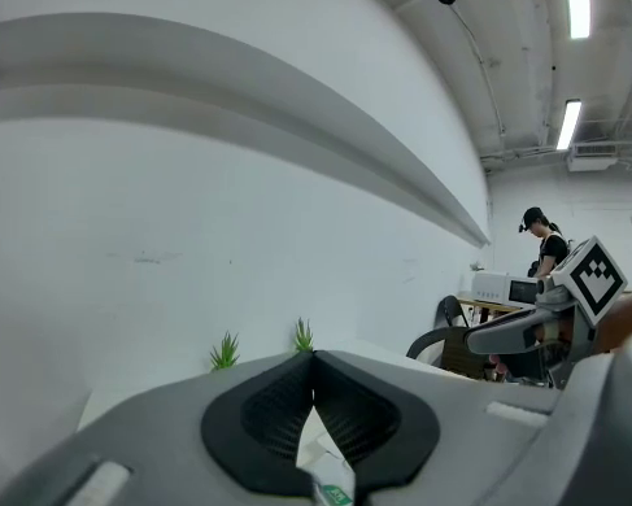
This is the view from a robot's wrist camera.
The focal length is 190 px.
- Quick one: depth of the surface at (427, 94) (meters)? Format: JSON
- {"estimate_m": 0.979}
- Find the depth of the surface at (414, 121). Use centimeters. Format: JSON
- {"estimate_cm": 74.4}
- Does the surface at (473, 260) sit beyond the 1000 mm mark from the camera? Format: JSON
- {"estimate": true}
